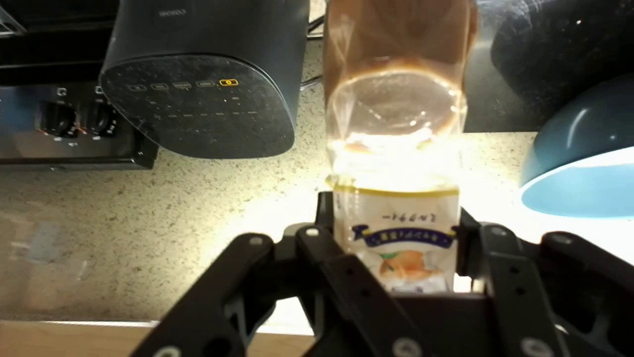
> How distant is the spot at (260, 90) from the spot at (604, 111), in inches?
15.8 in
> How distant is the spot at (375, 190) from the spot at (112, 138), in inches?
23.6 in
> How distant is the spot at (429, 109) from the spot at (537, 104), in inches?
18.0 in
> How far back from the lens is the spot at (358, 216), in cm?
13.3 cm
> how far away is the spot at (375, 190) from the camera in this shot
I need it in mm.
131 mm
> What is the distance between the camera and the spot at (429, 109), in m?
0.132 m
